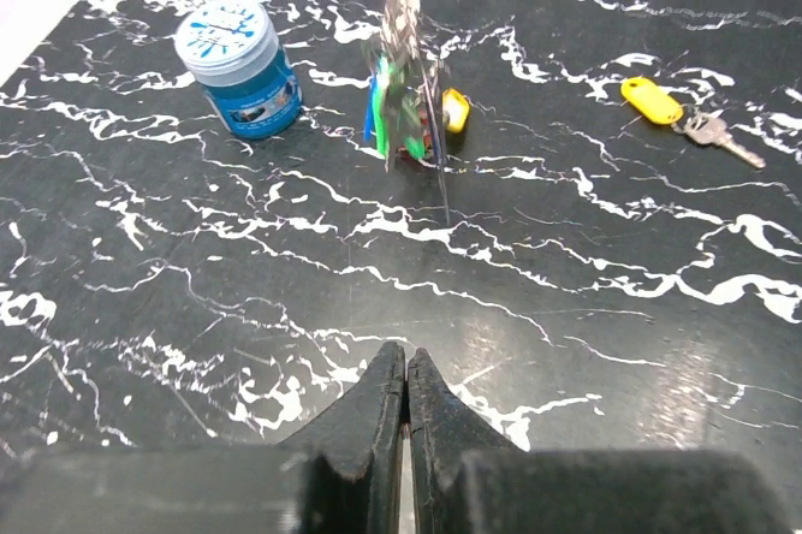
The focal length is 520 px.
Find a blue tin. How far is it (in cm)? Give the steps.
Position in the image: (230, 51)
Edges: (206, 92), (279, 43)
Span in the image = sqrt((279 - 206)**2 + (92 - 43)**2) = 88 px
Actual span ~ 5.9 cm
Distance from the camera = focal length * actual span / span in the image = 520 * 5.9 / 88 = 34.9 cm
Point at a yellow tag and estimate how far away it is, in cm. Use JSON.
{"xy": [645, 95], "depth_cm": 34.8}
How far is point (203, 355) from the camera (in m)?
0.317
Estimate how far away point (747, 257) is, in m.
0.297
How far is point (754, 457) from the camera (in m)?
0.254
